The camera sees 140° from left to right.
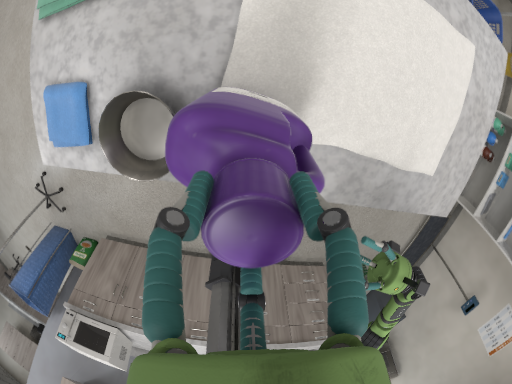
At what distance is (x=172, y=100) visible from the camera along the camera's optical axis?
13.74 inches

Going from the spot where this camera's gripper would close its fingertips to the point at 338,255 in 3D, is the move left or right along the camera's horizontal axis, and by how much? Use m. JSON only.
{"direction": "right", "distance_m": 0.033}

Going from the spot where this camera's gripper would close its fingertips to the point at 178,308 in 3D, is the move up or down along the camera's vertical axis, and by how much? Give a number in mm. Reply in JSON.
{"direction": "down", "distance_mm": 23}

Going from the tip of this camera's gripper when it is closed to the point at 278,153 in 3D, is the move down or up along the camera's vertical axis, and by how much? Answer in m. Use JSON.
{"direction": "up", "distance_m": 0.040}

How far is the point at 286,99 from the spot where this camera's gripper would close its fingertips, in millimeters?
298

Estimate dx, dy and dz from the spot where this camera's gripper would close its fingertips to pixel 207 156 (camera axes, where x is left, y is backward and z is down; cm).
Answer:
(3.2, -1.7, -3.8)

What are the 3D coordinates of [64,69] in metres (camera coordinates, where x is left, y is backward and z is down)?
(0.430, -0.269, -0.275)

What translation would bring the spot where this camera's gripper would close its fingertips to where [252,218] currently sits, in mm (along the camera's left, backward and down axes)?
(-1, 26, 0)

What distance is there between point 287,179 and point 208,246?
62 mm

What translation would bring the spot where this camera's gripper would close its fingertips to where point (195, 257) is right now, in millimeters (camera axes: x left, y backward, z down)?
(544, -1647, 579)

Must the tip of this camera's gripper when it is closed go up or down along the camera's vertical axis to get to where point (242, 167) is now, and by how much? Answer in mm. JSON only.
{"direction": "up", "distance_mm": 27}

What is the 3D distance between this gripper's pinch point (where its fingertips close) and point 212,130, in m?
0.067

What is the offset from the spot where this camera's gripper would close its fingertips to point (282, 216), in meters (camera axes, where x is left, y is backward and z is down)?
(-0.016, 0.026, -0.001)

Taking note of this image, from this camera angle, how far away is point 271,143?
0.144m

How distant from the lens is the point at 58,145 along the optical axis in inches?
13.80

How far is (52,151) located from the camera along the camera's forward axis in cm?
37.2

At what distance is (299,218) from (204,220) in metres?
0.048

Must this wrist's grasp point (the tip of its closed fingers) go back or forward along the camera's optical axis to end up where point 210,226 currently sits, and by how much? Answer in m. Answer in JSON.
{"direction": "back", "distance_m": 0.024}

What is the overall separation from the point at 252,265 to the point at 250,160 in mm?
64

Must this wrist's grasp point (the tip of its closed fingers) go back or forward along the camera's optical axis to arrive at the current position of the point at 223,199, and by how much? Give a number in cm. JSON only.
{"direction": "back", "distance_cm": 3.1}
